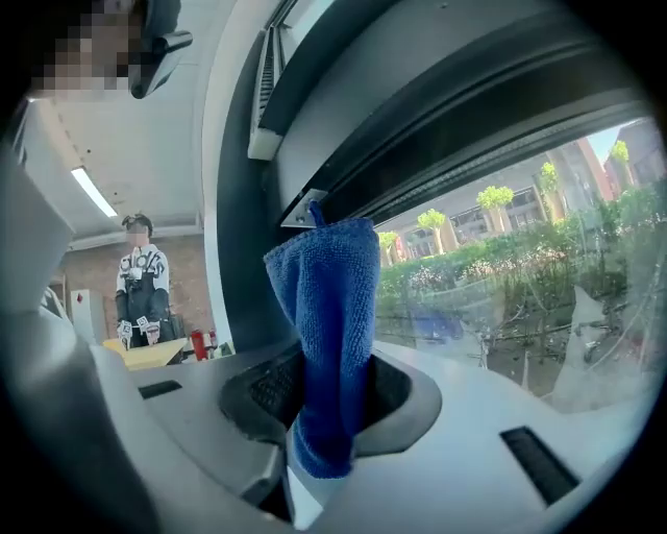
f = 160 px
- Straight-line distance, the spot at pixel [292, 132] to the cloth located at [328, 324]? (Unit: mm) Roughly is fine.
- 135 millimeters
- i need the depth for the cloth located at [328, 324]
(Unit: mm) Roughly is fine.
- 75 millimeters
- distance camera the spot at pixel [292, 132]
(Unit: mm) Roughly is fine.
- 97 millimeters
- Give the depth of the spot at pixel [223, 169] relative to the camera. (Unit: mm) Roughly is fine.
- 119 millimeters
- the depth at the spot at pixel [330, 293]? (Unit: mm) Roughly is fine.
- 77 millimeters
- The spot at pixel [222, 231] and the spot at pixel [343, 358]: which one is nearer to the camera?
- The spot at pixel [343, 358]
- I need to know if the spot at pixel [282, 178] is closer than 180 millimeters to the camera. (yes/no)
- Yes
